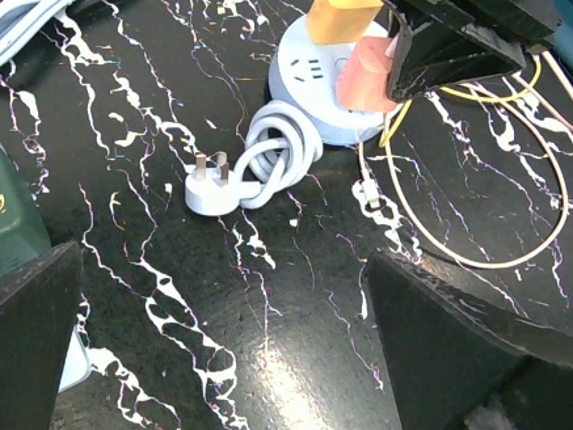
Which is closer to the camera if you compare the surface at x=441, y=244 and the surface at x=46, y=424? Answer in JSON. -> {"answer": "surface at x=46, y=424"}
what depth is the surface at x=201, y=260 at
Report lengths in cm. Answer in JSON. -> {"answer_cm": 34}
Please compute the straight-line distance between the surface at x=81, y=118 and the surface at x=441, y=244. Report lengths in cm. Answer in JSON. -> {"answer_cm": 27}
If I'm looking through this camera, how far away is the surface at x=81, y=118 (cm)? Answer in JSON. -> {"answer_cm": 36}
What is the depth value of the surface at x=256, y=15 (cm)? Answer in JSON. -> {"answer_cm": 42}
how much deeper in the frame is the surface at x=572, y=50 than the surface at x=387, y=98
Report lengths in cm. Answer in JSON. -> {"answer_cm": 12}
